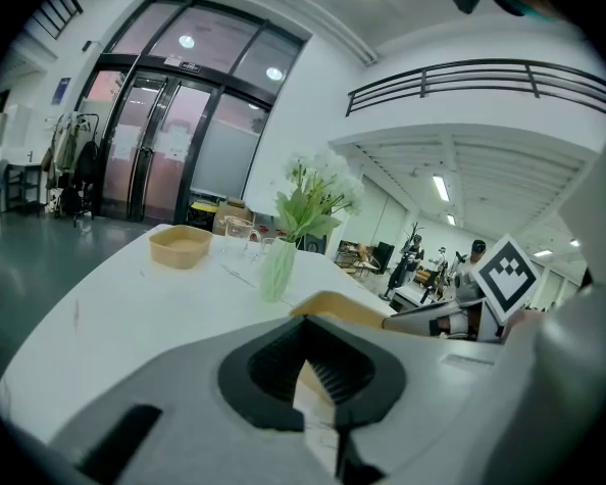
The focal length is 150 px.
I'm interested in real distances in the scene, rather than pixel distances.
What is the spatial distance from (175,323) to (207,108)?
3075mm

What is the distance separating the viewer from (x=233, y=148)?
2.233 m

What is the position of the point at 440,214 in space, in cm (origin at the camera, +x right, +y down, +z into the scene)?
(458.6, -91.0, 411.4)

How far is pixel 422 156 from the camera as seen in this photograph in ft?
7.171

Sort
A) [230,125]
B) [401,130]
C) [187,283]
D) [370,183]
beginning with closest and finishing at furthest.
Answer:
[187,283] < [401,130] < [230,125] < [370,183]

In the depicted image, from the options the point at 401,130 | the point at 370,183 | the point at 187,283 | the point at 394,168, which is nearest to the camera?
the point at 187,283

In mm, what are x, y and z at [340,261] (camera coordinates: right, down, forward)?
(960, 501, 3893)

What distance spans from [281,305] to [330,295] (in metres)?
0.110

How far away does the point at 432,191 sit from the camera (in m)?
3.311

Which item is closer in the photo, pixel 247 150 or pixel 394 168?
pixel 247 150

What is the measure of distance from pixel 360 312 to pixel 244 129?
10.014 ft

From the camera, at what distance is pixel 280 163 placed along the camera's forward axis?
2.442 m

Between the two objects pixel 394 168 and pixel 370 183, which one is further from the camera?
pixel 370 183

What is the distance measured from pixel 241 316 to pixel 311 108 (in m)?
3.334

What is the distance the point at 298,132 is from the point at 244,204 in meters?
1.615

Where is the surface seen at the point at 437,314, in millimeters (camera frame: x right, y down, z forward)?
(152, 83, 133)

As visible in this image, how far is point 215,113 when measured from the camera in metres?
1.884

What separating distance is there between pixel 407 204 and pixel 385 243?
167.5 centimetres

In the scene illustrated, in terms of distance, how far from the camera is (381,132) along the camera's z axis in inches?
71.58

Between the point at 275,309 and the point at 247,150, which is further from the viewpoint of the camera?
the point at 247,150

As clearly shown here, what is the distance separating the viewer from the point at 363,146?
2841 millimetres

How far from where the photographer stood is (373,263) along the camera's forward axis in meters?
4.361

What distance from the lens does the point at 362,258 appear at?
400.3 cm
